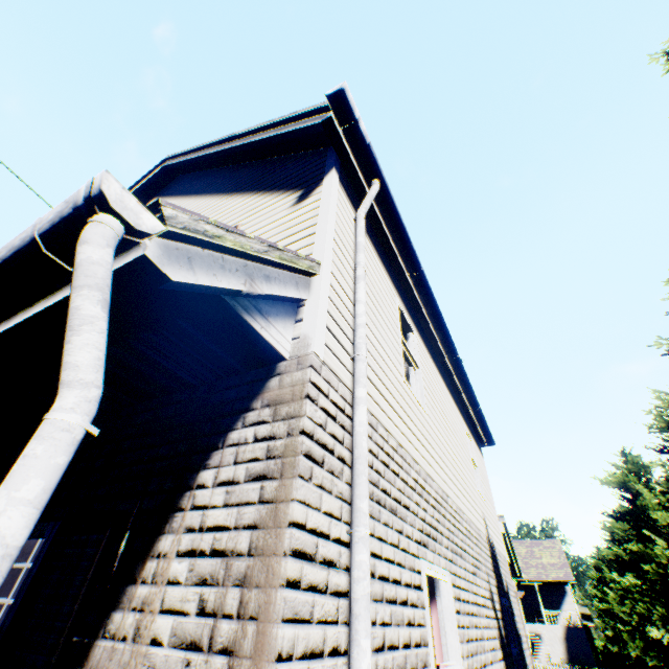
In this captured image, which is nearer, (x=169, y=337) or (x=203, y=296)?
(x=203, y=296)

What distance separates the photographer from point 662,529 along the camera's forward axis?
17.5m

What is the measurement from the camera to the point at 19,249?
1.45 metres

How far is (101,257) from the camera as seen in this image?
3.85ft

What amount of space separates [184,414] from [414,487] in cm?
240

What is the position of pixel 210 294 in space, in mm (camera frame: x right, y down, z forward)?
(-708, -230, 1913)

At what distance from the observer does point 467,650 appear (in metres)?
3.60

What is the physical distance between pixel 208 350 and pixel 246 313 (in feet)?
1.59

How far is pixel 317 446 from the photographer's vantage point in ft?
6.60

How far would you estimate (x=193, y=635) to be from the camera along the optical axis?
1.54 metres

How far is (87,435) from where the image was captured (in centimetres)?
103

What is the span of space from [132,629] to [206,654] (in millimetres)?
539

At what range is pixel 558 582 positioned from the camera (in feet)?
110

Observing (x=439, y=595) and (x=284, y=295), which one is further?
(x=439, y=595)

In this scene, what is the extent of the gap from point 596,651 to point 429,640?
58900mm

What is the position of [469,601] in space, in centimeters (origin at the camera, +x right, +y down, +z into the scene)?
(172, 340, 425)

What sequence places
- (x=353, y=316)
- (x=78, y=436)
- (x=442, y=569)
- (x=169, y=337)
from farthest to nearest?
(x=442, y=569) → (x=353, y=316) → (x=169, y=337) → (x=78, y=436)

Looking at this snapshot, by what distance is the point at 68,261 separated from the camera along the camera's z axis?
4.72 ft

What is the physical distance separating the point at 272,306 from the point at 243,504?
1.25m

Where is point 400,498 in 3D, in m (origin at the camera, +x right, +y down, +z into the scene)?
(0.61, 1.49, 3.05)

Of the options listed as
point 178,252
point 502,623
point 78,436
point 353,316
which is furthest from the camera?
point 502,623

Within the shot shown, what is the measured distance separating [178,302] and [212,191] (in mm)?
5177

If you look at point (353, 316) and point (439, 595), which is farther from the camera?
point (439, 595)
